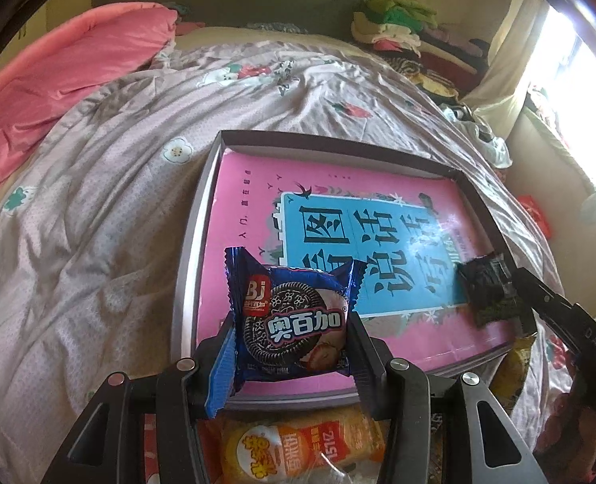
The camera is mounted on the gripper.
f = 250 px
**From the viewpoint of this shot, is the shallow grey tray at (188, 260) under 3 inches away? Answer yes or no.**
no

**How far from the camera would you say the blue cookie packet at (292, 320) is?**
4.2 inches

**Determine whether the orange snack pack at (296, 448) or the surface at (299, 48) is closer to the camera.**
the orange snack pack at (296, 448)

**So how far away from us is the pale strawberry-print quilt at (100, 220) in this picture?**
6.3 inches

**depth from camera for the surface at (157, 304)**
5.2 inches

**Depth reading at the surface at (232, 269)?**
4.5 inches

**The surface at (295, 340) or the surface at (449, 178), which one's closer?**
the surface at (295, 340)

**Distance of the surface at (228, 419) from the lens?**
3.8 inches

